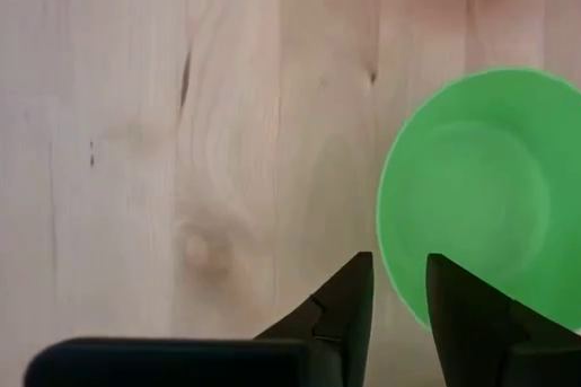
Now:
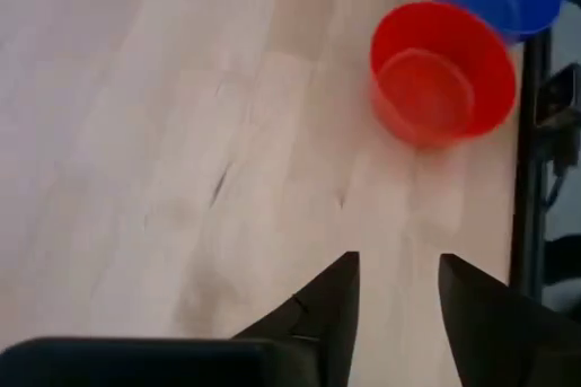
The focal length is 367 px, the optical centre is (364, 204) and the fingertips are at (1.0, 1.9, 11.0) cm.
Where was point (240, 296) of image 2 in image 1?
[256, 235]
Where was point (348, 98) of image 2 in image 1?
out of view
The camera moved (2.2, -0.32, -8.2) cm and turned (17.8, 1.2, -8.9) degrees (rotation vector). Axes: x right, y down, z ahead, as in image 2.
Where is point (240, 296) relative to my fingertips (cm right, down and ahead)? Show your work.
In image 1: (256, 235)
Lens distortion: small
Corrected for the turn = (256, 235) rotated by (-17.8, -1.2, 8.9) degrees = (226, 337)
Shift in y = 337 - 296 = 41 px
Pixels from centre = 337 - 204 = 133 px
Depth = (focal length · move down - pixels from centre · move ahead) / shift = (367 · (-0.32) - 133 · (-8.2)) / 41 = (-117.44 - (-1090.6)) / 41 = 973.16 / 41 = 23.7 cm
Right of the camera = (x - centre x) · depth / focal length = (240 - 364) · 23.7 / 367 = -8.0 cm
Down from the camera = (y - centre y) · depth / focal length = (296 - 204) · 23.7 / 367 = 5.9 cm
Offset = (right, down, depth) - fingertips = (-8.0, 5.9, 23.7) - (1.0, 1.9, 11.0) = (-9.0, 4.0, 12.7) cm
Between the fingers? no
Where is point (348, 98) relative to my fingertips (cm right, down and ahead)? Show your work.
In image 1: out of view, so can't triangulate
Depth ≈ 30.1 cm
Right of the camera = (x - centre x) · depth / focal length = (348 - 364) · 30.1 / 367 = -1.3 cm
Down from the camera = (y - centre y) · depth / focal length = (98 - 204) · 30.1 / 367 = -8.7 cm
Offset = (right, down, depth) - fingertips = (-1.3, -8.7, 30.1) - (1.0, 1.9, 11.0) = (-2.3, -10.6, 19.1) cm
Between the fingers? no
